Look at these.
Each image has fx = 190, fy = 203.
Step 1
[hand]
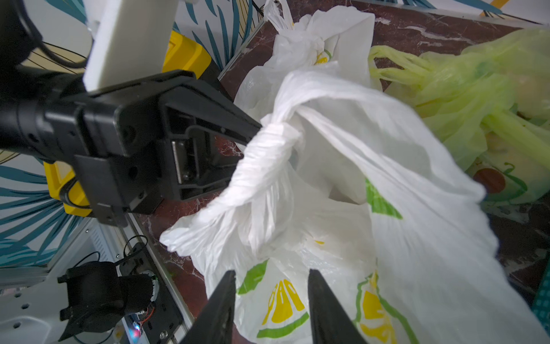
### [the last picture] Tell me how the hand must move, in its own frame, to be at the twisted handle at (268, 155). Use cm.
0.2cm to the left; 5.2cm up; 2.3cm forward

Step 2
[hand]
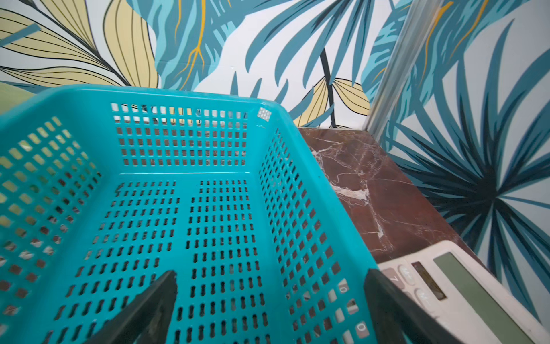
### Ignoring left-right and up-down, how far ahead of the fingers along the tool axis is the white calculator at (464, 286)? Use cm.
approximately 5.5cm

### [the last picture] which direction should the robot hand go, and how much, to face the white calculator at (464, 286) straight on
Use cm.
18.0cm to the right; 8.4cm down

